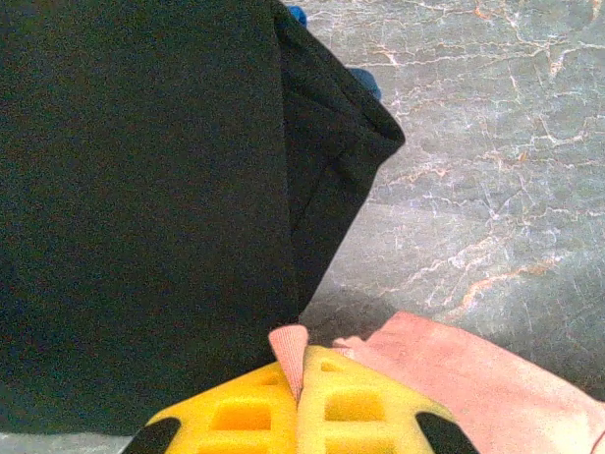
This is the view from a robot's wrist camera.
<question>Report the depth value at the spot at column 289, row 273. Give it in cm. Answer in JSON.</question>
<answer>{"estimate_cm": 17.6}</answer>
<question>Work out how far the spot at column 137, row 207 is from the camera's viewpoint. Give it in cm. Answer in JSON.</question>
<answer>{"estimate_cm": 16.7}</answer>
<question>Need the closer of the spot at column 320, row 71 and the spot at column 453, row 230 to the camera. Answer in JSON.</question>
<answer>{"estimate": "spot at column 320, row 71"}</answer>
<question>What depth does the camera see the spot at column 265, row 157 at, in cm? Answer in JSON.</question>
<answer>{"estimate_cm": 17.0}</answer>
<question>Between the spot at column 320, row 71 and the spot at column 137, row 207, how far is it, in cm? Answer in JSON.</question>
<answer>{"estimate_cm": 11.8}</answer>
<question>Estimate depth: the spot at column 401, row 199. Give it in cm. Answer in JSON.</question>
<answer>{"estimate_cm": 29.2}</answer>
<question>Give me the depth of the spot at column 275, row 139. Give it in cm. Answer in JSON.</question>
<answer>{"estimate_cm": 17.0}</answer>
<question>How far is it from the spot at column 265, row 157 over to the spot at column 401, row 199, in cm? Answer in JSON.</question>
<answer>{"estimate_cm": 15.2}</answer>
